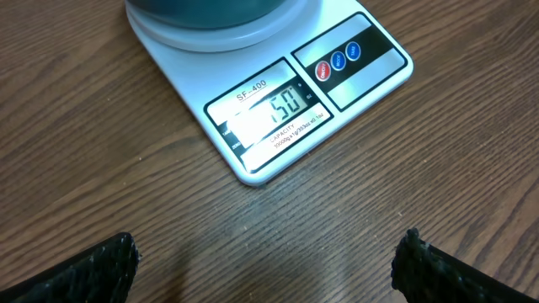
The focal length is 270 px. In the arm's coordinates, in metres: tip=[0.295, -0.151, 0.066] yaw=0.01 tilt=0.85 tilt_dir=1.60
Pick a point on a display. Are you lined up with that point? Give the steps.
Display: pixel (269, 114)
Going straight down, the gripper lands at: (271, 256)
Gap right in the picture ≈ -0.002 m
Gap up in the picture ≈ 0.087 m
Picture right, in the arm's axes = (cos(yaw), sin(yaw)) = (cos(0.01), sin(0.01)) = (1.000, 0.010)
Picture up, in the arm's axes = (-sin(yaw), cos(yaw)) = (-0.010, 1.000)
Move = gap right * picture right + gap up * picture up = -0.002 * (1.000, 0.010) + 0.087 * (-0.010, 1.000) = (-0.003, 0.087) m
New position = tip + move = (0.295, -0.151) + (-0.003, 0.087) = (0.292, -0.064) m
Length of the move = sqrt((-0.003)^2 + 0.087^2) = 0.087 m
Lined up (within 0.02 m)? 0.087 >= 0.02, so no
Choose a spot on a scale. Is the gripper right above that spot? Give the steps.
Scale: pixel (194, 76)
Going straight down, the gripper lands at: (271, 256)
Gap right in the picture ≈ -0.054 m
Gap up in the picture ≈ 0.115 m
Picture right, in the arm's axes = (cos(yaw), sin(yaw)) = (cos(0.01), sin(0.01)) = (1.000, 0.010)
Picture up, in the arm's axes = (-sin(yaw), cos(yaw)) = (-0.010, 1.000)
Move = gap right * picture right + gap up * picture up = -0.054 * (1.000, 0.010) + 0.115 * (-0.010, 1.000) = (-0.055, 0.114) m
New position = tip + move = (0.295, -0.151) + (-0.055, 0.114) = (0.240, -0.037) m
Length of the move = sqrt((-0.055)^2 + 0.114^2) = 0.127 m
Lined up (within 0.02 m)? 0.127 >= 0.02, so no
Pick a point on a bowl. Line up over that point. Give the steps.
Bowl: pixel (210, 13)
Going straight down, the gripper lands at: (271, 256)
Gap right in the picture ≈ -0.036 m
Gap up in the picture ≈ 0.129 m
Picture right, in the arm's axes = (cos(yaw), sin(yaw)) = (cos(0.01), sin(0.01)) = (1.000, 0.010)
Picture up, in the arm's axes = (-sin(yaw), cos(yaw)) = (-0.010, 1.000)
Move = gap right * picture right + gap up * picture up = -0.036 * (1.000, 0.010) + 0.129 * (-0.010, 1.000) = (-0.037, 0.129) m
New position = tip + move = (0.295, -0.151) + (-0.037, 0.129) = (0.258, -0.022) m
Length of the move = sqrt((-0.037)^2 + 0.129^2) = 0.134 m
Lined up before moving (within 0.02 m)? 0.134 >= 0.02, so no
